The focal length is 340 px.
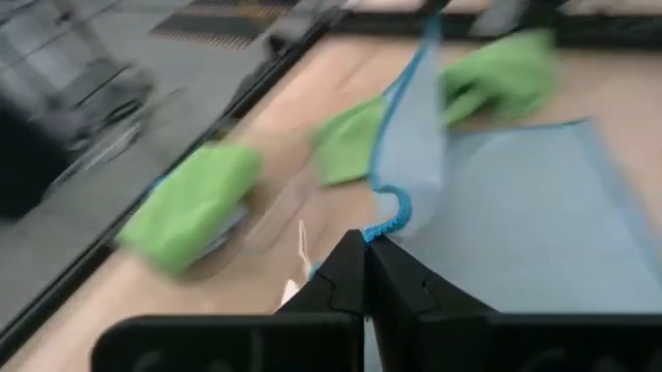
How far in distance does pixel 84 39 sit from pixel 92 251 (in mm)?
3375

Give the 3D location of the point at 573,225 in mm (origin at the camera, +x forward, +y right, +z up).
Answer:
(299, 217, -33)

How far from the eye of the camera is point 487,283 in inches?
11.23

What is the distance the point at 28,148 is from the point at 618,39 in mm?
2556

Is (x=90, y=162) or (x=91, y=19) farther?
(x=91, y=19)

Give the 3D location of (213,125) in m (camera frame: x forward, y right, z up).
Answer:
(0.503, -0.181, 0.096)

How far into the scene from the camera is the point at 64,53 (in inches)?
111.52

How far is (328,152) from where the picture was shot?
424mm

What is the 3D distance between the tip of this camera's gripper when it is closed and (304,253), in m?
0.24

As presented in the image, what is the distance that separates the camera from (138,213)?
36.1 cm

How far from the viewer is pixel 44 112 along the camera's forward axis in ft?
8.61

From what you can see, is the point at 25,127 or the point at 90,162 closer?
the point at 25,127

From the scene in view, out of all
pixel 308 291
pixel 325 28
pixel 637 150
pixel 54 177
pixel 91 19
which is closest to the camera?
pixel 308 291

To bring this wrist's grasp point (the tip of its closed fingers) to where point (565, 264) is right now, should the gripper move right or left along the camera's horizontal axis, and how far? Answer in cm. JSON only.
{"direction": "right", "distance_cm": 18.6}

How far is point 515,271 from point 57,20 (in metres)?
3.92

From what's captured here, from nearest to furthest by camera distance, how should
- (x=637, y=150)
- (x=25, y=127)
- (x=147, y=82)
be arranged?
(x=637, y=150)
(x=25, y=127)
(x=147, y=82)

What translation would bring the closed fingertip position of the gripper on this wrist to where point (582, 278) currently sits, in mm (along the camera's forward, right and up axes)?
(160, 193, -54)

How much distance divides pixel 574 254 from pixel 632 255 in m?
0.04

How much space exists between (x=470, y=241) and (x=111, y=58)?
378.0 centimetres

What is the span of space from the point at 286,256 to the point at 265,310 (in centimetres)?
5.7

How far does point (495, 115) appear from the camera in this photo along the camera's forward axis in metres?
0.41

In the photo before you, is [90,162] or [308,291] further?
[90,162]

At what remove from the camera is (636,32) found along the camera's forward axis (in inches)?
16.33

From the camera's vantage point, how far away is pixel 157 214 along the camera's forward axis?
1.154 feet

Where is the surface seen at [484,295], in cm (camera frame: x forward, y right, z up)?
(28.0, 12.7, -8.9)

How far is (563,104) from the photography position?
0.39m

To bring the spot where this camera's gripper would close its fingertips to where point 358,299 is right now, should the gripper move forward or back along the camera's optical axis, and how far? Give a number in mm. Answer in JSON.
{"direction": "back", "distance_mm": 46}
